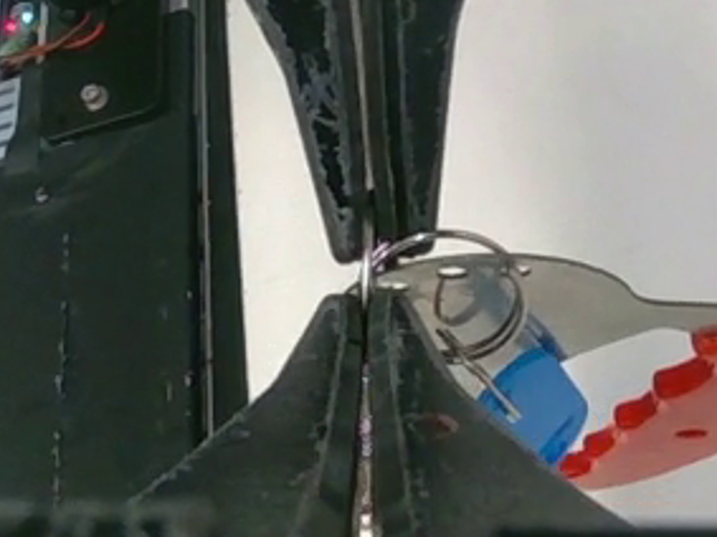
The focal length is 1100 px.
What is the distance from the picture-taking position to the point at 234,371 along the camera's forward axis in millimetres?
465

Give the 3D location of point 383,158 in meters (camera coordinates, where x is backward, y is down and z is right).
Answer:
(-0.140, -0.014, 0.003)

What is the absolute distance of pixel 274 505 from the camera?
0.080 meters

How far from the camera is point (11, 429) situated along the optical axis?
0.489 m

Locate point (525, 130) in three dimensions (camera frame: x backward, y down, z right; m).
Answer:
(-0.463, -0.059, 0.071)

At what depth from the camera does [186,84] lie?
21.22 inches

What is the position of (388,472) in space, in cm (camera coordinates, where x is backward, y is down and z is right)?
(-8.8, 1.6, 0.2)

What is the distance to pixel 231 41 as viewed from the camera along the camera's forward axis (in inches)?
21.38

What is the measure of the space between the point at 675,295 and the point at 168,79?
0.272 metres

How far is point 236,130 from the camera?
51.8cm

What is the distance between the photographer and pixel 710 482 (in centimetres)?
37.9

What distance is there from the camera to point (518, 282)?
158mm

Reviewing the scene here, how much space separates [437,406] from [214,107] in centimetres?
44.3

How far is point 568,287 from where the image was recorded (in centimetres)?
16.4

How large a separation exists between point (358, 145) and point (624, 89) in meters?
0.341

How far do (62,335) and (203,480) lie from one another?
0.432 m

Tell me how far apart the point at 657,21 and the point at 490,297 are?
1.123ft
